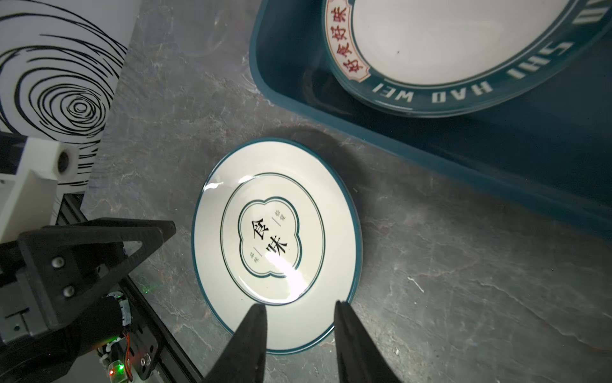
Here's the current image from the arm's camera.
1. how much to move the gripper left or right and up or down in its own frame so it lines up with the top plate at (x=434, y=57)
It's 0.104 metres to the right and 0.098 metres up.
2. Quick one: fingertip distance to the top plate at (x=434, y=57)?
Around 0.188 metres to the top plate at (x=434, y=57).
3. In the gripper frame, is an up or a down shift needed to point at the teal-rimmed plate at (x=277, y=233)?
You'd move down.
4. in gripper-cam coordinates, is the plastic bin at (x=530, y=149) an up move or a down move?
The answer is up.
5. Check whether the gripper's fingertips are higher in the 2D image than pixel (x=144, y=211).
No.
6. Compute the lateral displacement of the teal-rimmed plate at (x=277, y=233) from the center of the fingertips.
Looks like 0.020 metres to the left.
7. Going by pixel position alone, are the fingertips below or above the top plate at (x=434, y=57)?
In the image, the fingertips are below the top plate at (x=434, y=57).
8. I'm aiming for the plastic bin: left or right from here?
Right.
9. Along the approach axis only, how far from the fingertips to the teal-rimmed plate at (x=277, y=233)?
0.127 metres in the pointing direction.
